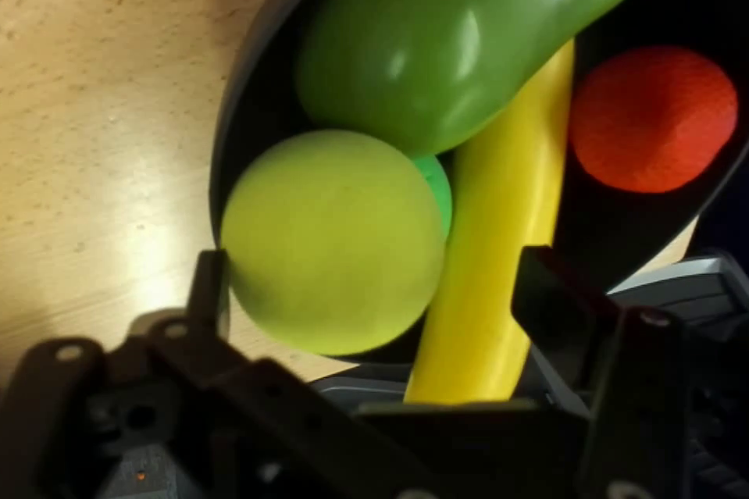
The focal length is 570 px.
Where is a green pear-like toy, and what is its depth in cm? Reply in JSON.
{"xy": [415, 60], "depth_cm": 15.1}
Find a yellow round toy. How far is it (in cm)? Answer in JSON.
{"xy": [336, 240], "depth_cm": 14.7}
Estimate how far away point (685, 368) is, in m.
0.10
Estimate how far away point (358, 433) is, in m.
0.08
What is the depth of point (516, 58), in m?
0.16
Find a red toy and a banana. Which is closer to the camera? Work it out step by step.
Red toy: pixel (653, 119), depth: about 16.3 cm
Banana: pixel (469, 350), depth: about 20.6 cm
Comparison: 16.3 < 20.6
Closer to the camera: red toy
